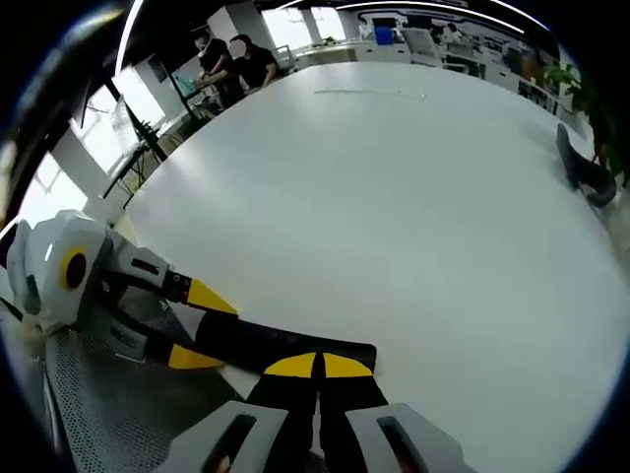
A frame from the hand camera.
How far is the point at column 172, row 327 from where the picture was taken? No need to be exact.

182 mm.

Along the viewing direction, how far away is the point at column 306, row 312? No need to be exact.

159 mm.

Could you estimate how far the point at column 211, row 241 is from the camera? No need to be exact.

233 mm.

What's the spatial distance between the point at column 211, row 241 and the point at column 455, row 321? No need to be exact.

265 mm.

